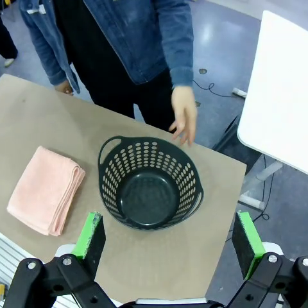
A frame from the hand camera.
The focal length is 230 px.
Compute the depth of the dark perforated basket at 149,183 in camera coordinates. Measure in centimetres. 75.9
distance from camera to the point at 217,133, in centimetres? 190.6
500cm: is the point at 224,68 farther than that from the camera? no
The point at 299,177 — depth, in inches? 68.6
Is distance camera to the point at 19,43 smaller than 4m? yes
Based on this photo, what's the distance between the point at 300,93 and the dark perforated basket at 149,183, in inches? 35.5
